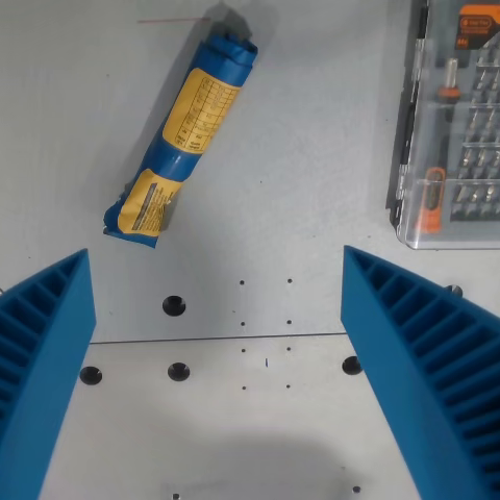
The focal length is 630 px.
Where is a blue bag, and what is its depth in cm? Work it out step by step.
Location: (186, 133)
Edge pixels: (125, 238), (237, 35)
Apparent size = √((237 − 125)² + (238 − 35)²) = 232 px
True size ≈ 15.0 cm
Depth = focal length × true size / apparent size = 630 × 15.0 / 232 = 40.7 cm
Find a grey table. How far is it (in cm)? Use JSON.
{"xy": [21, 135], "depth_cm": 42.5}
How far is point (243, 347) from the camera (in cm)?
50.4
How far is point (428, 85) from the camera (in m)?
0.40
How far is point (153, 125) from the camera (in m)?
0.42
